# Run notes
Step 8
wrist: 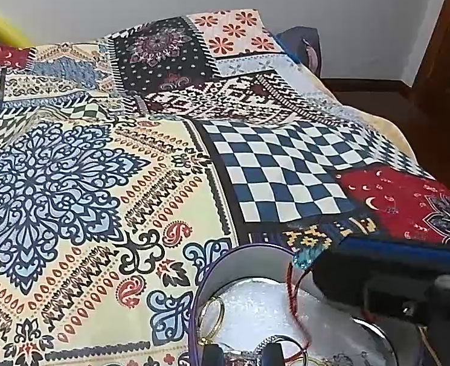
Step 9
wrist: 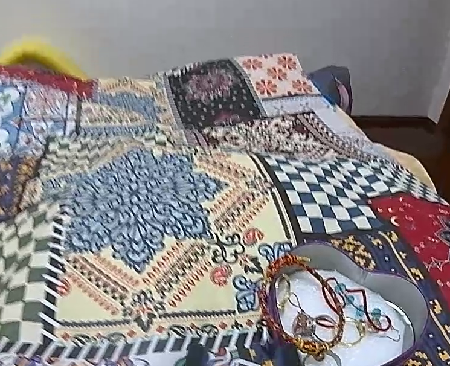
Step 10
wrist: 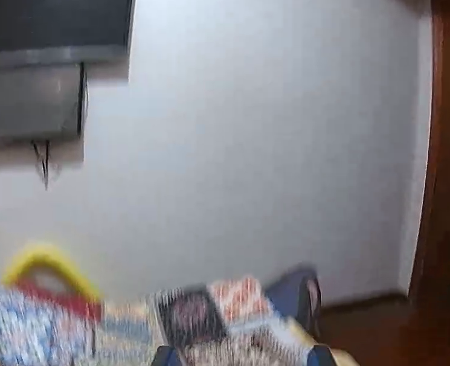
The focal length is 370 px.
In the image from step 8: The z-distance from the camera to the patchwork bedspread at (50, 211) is 0.194 m.
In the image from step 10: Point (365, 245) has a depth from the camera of 2.034 m.
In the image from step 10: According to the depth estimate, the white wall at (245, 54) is 1.611 m from the camera.
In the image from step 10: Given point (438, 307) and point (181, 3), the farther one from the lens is point (438, 307).
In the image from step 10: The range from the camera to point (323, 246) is 1.904 m.
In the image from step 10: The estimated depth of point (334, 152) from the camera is 1.858 m.
